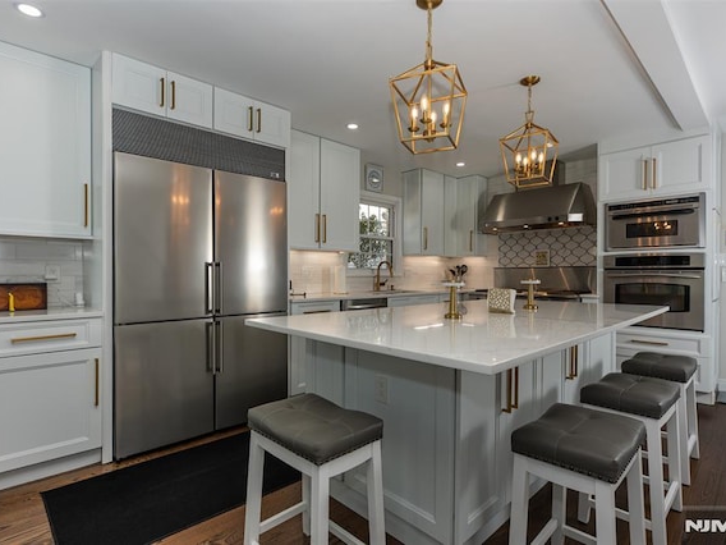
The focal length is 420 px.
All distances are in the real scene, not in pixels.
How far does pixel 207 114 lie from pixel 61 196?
105 centimetres

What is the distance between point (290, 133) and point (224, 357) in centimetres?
193

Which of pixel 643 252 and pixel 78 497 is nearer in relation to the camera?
pixel 78 497

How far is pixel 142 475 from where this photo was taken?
2307 millimetres

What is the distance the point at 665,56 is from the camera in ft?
7.88

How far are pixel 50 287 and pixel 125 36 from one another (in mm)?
1647

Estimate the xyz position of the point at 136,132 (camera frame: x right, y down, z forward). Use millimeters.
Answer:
(-1406, -867, 2547)

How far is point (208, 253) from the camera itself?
2804mm

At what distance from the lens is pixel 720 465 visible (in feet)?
8.14

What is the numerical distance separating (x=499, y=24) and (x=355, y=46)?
2.56 ft

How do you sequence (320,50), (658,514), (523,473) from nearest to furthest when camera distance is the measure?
(523,473), (658,514), (320,50)

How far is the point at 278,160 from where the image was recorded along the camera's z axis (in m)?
3.27

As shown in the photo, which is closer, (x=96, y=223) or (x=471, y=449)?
(x=471, y=449)

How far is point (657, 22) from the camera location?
2.05 meters

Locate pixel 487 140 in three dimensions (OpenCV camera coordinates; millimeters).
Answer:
(1211, -1290, 4086)

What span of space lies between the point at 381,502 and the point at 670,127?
4.03 m

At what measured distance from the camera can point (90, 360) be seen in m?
2.39

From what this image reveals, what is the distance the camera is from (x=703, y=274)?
3598 mm

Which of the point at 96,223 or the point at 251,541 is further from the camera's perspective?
the point at 96,223

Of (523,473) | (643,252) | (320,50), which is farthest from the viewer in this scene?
(643,252)

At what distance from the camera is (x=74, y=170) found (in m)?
2.56

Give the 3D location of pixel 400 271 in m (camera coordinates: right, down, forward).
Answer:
(0.47, -0.01, 5.30)

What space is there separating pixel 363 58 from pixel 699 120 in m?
2.88
